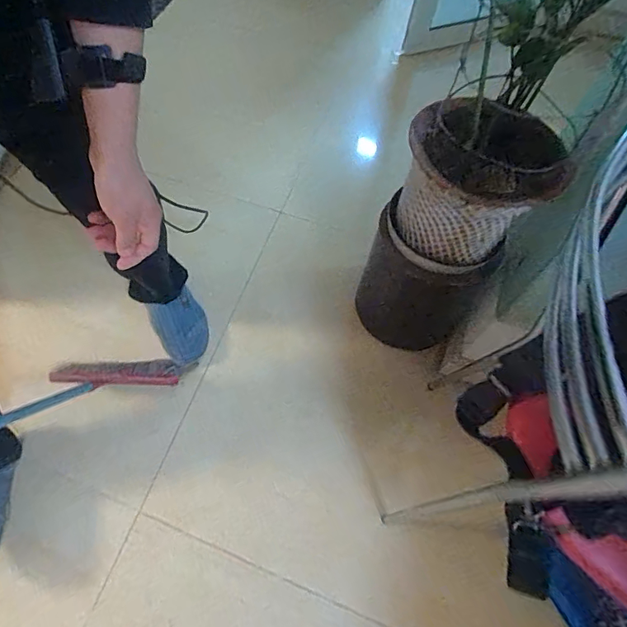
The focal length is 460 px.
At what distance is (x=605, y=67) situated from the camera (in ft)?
2.031

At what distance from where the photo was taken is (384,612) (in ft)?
2.949

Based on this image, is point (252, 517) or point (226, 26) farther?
point (226, 26)

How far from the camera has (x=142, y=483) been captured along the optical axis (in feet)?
3.119

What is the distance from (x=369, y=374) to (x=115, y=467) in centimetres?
58.0

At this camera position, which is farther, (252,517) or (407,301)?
(407,301)

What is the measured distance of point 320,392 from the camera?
1.075 meters

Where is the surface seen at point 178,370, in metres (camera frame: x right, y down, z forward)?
(-0.306, 0.124, 1.029)

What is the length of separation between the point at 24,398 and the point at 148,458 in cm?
30.6

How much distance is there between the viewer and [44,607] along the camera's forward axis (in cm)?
86.7

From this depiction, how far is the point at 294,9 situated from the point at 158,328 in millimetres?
1356

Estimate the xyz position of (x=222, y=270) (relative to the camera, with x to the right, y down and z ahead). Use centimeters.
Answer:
(-23.9, -11.6, 116.7)

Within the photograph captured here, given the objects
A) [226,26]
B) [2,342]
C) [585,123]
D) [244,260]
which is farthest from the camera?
[226,26]

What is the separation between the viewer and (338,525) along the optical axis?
957mm

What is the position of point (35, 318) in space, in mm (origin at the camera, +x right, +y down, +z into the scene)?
(-670, 11, 1056)

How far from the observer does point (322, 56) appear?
1.669 meters

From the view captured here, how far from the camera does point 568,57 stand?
67.0 cm

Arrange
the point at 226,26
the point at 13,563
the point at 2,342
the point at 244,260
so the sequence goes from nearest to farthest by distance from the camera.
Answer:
the point at 13,563
the point at 2,342
the point at 244,260
the point at 226,26

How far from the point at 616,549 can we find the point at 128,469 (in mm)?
811

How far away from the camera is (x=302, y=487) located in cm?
99.1

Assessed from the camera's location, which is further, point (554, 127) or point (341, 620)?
point (341, 620)

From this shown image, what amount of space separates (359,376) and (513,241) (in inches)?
17.77

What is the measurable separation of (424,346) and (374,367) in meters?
0.121
